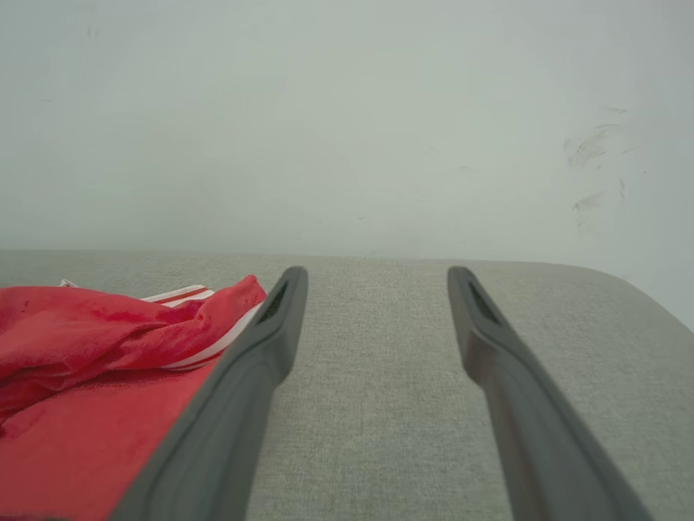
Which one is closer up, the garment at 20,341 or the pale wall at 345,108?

garment

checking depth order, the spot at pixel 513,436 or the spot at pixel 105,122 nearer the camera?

spot at pixel 513,436

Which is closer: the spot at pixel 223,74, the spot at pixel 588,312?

spot at pixel 588,312

